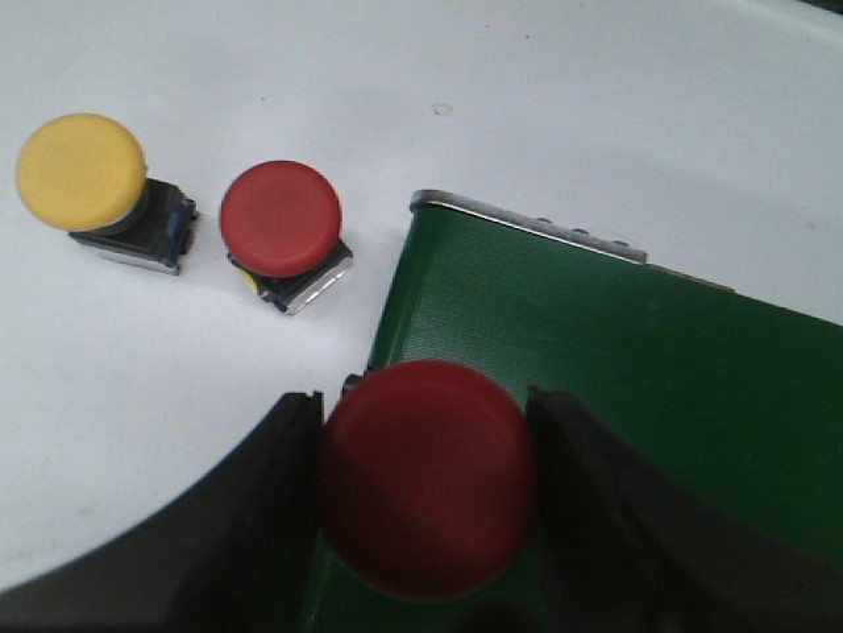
From this vantage point, how far off is the yellow button at (81, 165)? No need to be exact. About 8 inches
Could a parallel gripper set to 3 inches close around the red button at (279, 214)? Return a boolean. True
What's the camera depth reading for the red button at (279, 214)? No need to be exact. About 8 inches
